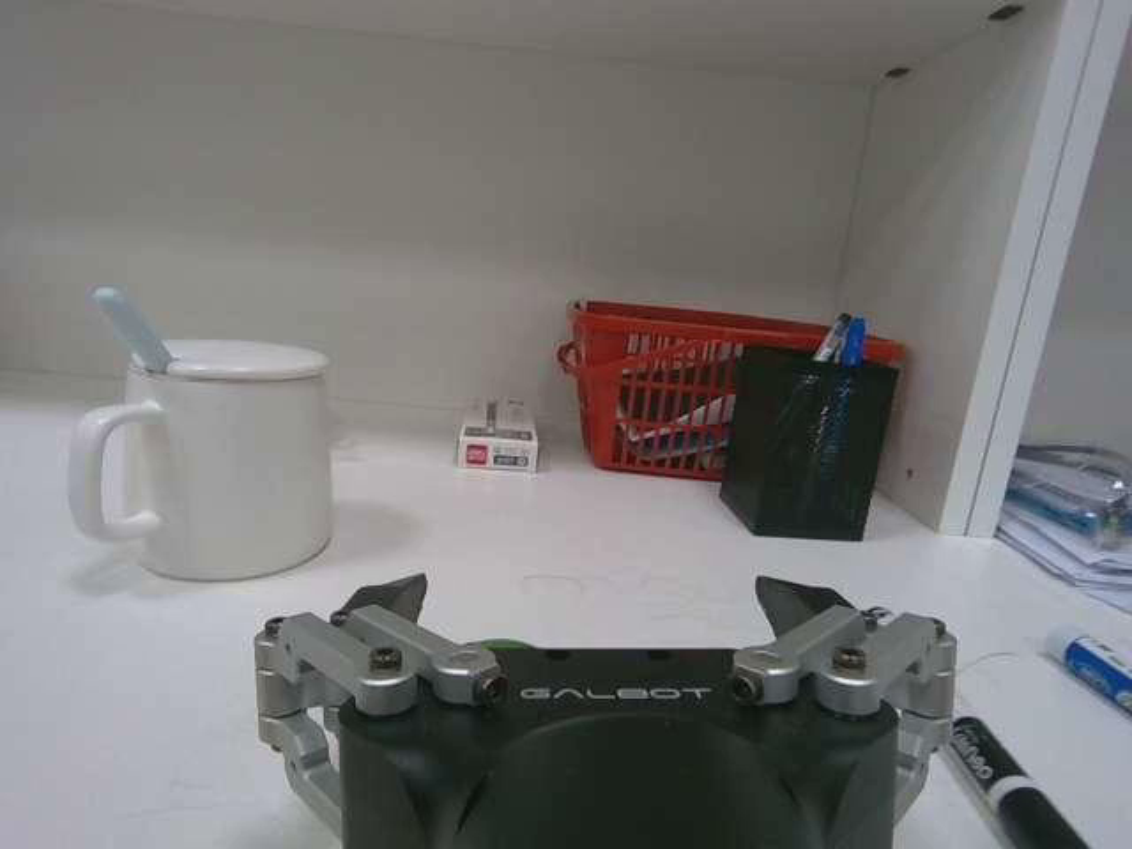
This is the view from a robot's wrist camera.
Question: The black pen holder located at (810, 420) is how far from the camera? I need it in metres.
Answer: About 0.404 metres

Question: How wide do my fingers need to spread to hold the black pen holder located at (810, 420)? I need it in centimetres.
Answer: About 9.0 centimetres

